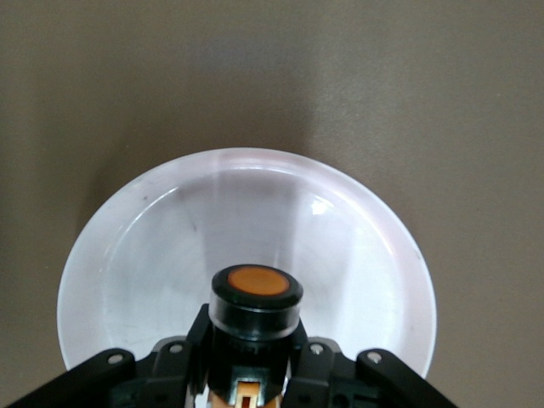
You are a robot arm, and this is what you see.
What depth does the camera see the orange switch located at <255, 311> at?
approximately 11.5 centimeters

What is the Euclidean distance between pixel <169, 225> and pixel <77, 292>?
approximately 5.8 centimeters

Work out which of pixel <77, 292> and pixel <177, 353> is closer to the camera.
pixel <177, 353>

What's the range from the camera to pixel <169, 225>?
approximately 16.6 centimeters

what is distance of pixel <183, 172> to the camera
approximately 15.3 centimeters

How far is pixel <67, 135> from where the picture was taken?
approximately 16.0 centimeters

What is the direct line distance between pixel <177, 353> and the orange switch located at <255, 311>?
approximately 3.1 centimeters

